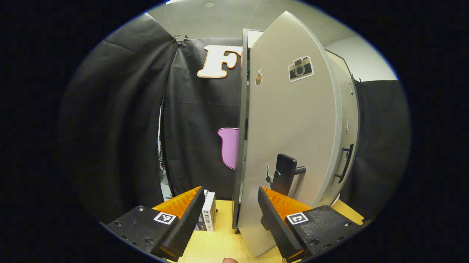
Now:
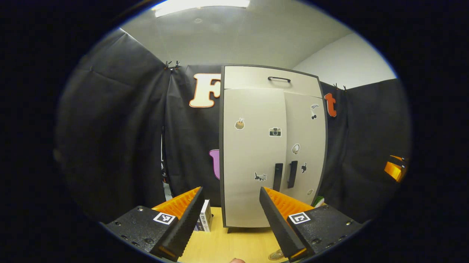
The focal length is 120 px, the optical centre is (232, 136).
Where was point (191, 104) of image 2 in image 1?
[199, 74]
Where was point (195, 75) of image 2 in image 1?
[206, 47]
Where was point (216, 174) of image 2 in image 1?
[224, 159]
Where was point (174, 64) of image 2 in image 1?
[183, 38]
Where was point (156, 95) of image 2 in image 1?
[159, 64]
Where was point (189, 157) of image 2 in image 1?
[192, 137]
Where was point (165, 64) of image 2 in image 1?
[173, 37]
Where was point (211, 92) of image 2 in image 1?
[224, 62]
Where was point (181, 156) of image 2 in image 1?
[183, 136]
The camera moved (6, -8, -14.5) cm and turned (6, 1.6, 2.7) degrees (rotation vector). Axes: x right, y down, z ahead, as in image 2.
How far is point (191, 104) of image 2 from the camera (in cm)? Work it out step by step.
In image 1: (199, 74)
Lens distortion: too large to triangulate
Estimated depth ≈ 79.0 cm
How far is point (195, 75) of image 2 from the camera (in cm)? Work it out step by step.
In image 1: (206, 47)
Lens distortion: too large to triangulate
Estimated depth ≈ 79.0 cm
